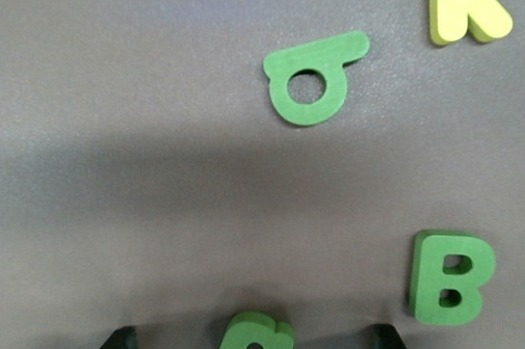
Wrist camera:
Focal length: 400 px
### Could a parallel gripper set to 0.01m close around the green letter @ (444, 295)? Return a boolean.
False

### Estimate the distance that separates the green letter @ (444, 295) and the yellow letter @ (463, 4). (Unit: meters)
0.093m.

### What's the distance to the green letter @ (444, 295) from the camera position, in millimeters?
138mm.

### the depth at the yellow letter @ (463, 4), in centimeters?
11.8cm.

